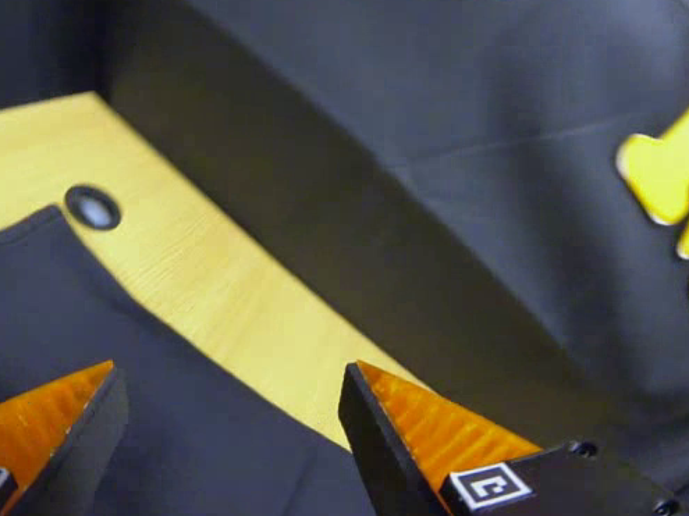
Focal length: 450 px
Operator: So how far away from us is the dark jeans at [195, 469] in this picture in inches?
Robot: 9.8
Operator: how far away is point [466, 181] from the camera in this shot
Use inches.
Robot: 14.6
Operator: Ranking point [333, 341] and point [602, 153] by distance from the camera, which comes out farther?
Robot: point [333, 341]
Operator: What's the distance from my viewpoint to point [134, 363] in inches?
Robot: 10.5
Operator: Point [358, 56] is how far from the camera in inches?
Robot: 13.0
Operator: Which one is more distant from the lens: point [131, 493] or point [67, 36]?
Robot: point [67, 36]
Operator: how far the dark jeans at [195, 469] from point [131, 493]
Use inches.
Robot: 2.0
